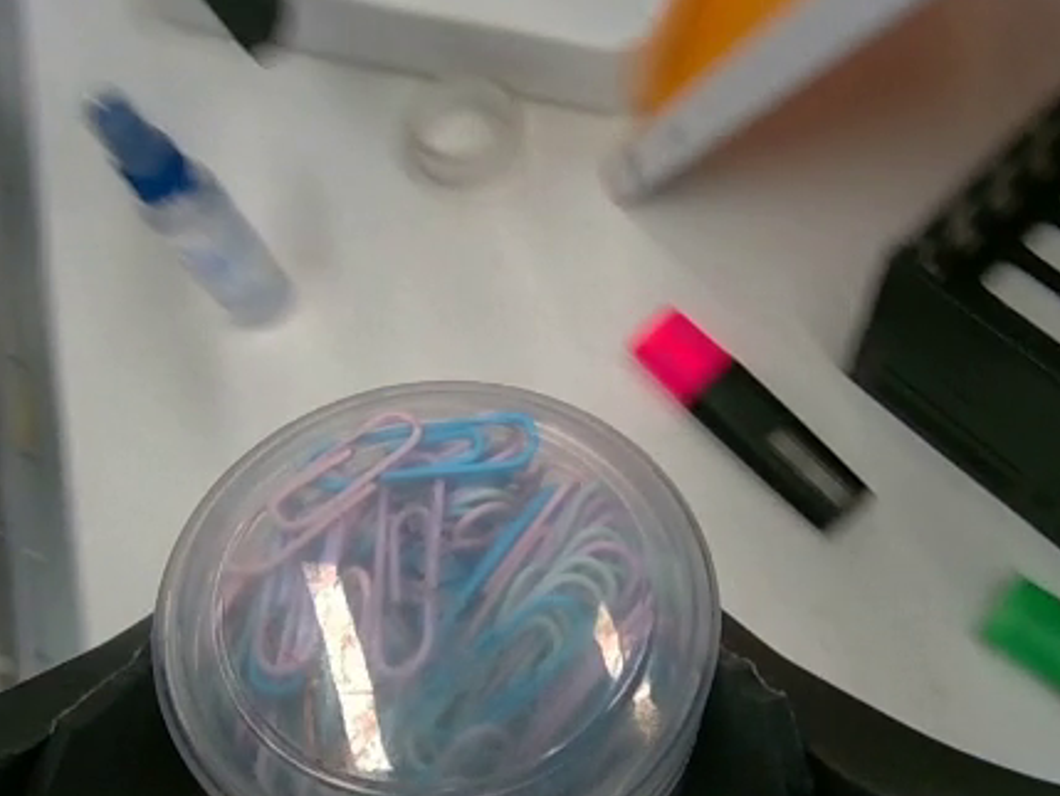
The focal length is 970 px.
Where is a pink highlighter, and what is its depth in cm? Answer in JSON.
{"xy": [727, 399], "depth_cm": 36.9}
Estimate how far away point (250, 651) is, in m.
0.096
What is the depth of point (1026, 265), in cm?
37.2
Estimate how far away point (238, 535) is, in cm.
10.5
